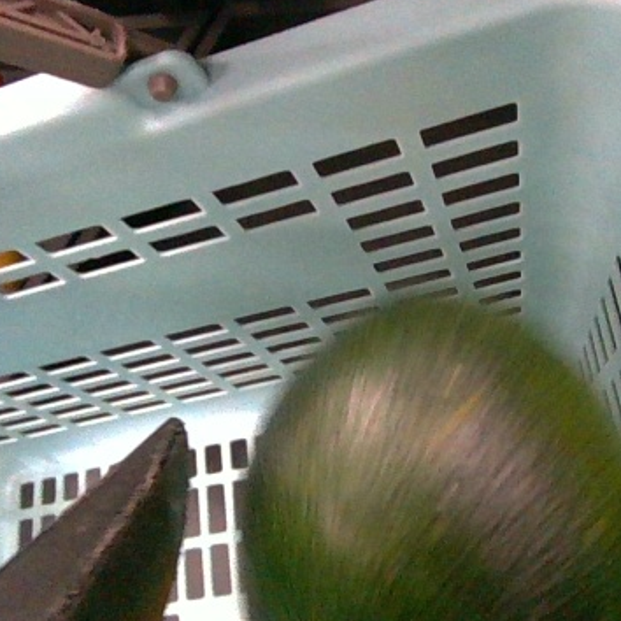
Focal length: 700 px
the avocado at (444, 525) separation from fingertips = 0.018 m.
